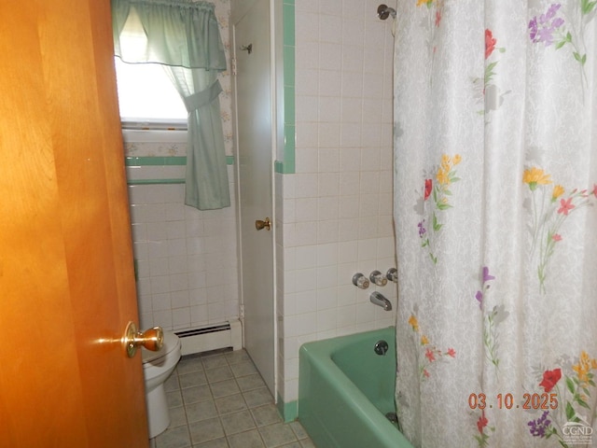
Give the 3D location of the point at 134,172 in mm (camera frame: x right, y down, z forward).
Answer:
(-973, -308, 2195)

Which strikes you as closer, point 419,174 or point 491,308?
point 491,308

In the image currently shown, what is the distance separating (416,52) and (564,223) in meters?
0.57

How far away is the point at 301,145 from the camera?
5.39 feet

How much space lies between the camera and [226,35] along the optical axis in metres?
2.27

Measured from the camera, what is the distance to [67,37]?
56 centimetres

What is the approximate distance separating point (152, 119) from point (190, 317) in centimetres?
128

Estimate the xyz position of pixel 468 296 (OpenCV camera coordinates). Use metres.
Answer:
(0.43, 0.18, 0.92)

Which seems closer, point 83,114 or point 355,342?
point 83,114

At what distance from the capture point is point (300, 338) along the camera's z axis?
182 cm

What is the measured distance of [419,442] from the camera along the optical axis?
1.21 meters

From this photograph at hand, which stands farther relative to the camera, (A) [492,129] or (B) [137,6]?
(B) [137,6]

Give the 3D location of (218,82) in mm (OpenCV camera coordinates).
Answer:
(-479, -849, 2219)

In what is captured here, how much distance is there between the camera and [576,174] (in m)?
0.74

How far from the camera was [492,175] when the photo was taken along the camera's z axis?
2.70 ft

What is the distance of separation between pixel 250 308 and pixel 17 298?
75.1 inches

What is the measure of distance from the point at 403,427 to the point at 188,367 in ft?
4.99

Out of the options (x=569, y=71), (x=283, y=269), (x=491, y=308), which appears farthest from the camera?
(x=283, y=269)

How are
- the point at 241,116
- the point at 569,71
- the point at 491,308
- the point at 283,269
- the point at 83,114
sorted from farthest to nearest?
the point at 241,116 → the point at 283,269 → the point at 491,308 → the point at 569,71 → the point at 83,114

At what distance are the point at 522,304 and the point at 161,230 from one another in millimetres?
2000

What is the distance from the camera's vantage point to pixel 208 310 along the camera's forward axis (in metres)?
2.50

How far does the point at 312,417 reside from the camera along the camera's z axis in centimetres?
172

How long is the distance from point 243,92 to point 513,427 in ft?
6.29
